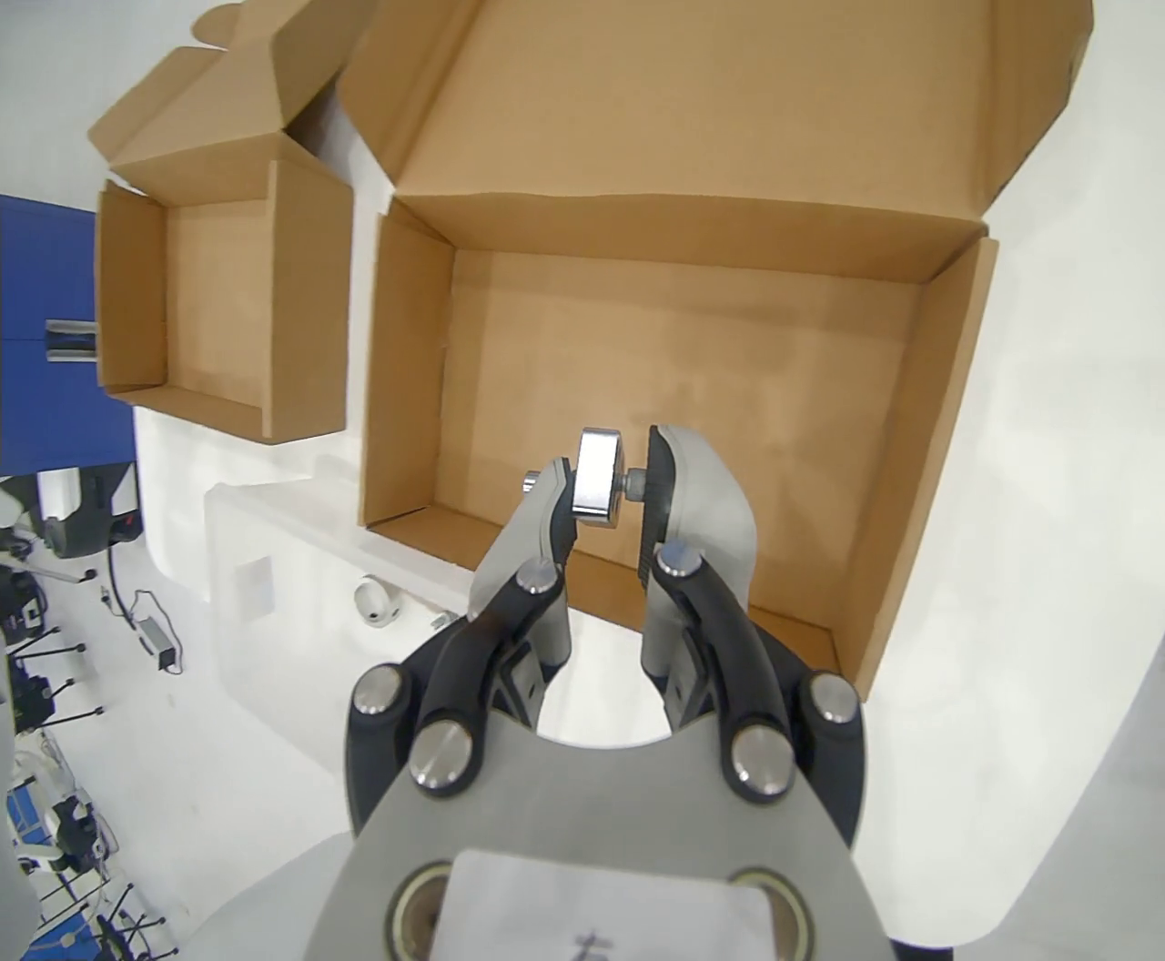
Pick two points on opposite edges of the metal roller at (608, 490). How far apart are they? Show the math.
Actual span ~ 2.7 cm
Edges: (605, 526), (615, 431)
Span in pixels = sqrt((615 - 605)**2 + (526 - 431)**2) = 96 px
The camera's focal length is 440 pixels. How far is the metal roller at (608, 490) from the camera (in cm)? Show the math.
Depth = focal length * actual span / span in pixels = 440 * 2.7 / 96 = 12.4 cm
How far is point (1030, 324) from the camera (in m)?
0.213
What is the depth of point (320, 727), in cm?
34.1
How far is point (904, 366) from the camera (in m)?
0.232
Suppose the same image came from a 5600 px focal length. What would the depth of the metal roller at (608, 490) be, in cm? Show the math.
Depth = focal length * actual span / span in pixels = 5600 * 2.7 / 96 = 157.5 cm
